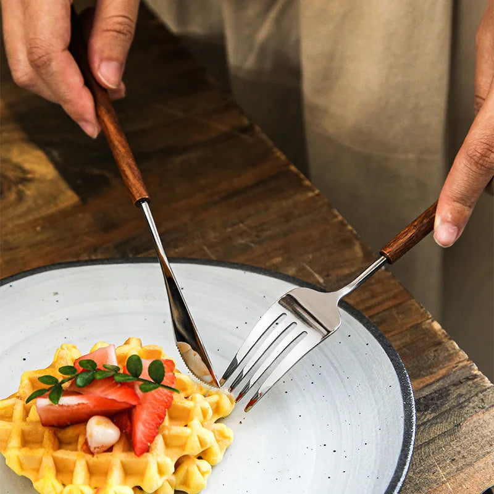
Question: Distance of the wooden knife handle located at column 108, row 118 from camera < 0.25 m? Answer yes or no.
Answer: No.

Question: The wooden knife handle located at column 108, row 118 from the strawberry slice located at column 150, row 409, distance in m? Reply in plain English.
Answer: It's about 0.167 m.

Question: What's the camera's distance to the sliced strawberry located at column 76, row 409 in m? Reply in plain English.
Answer: The camera is 0.463 m from the sliced strawberry located at column 76, row 409.

Question: How far into the scene is pixel column 460, row 218, counting from the camera in m? Reply in plain English.
Answer: Around 0.522 m.

